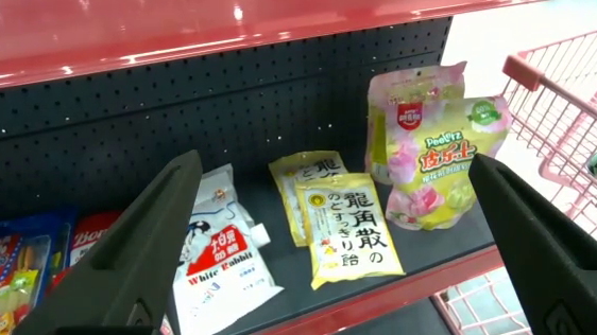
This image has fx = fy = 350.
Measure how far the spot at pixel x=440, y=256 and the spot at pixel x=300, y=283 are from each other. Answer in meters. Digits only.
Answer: 0.215
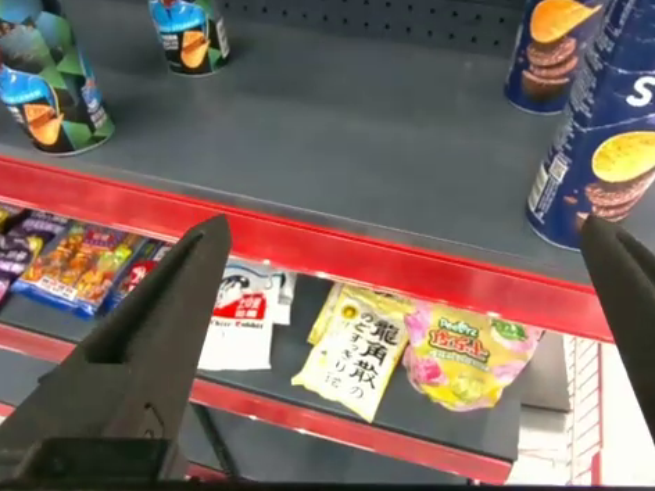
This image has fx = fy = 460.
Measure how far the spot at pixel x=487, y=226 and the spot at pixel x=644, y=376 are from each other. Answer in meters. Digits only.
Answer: 0.242
